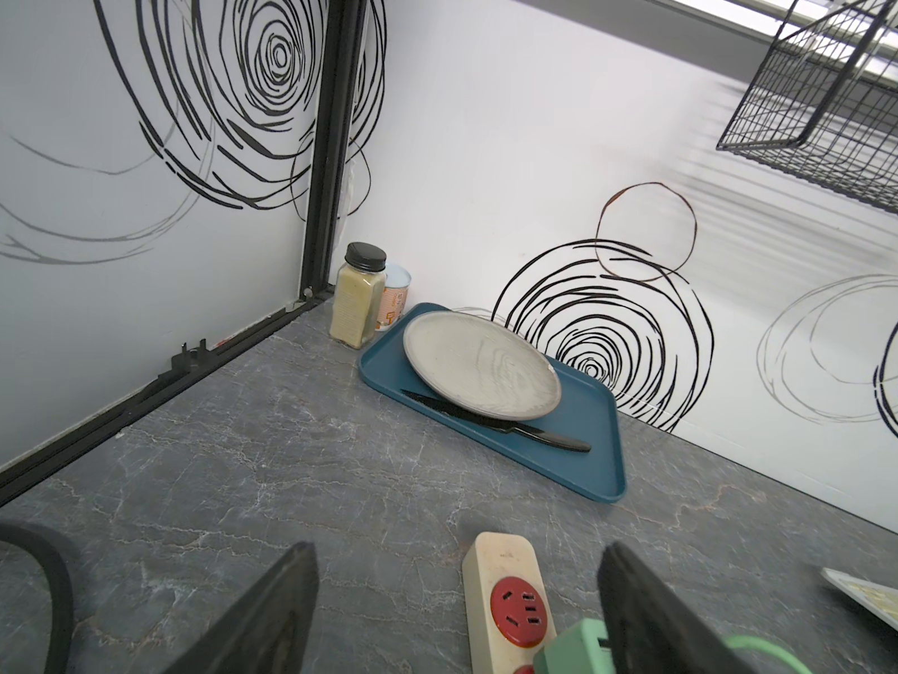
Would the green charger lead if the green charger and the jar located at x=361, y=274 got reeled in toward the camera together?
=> Yes.
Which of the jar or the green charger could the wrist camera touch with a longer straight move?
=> The jar.
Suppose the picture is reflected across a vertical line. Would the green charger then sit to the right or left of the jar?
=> Left.
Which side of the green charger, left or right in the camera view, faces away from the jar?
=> Right.
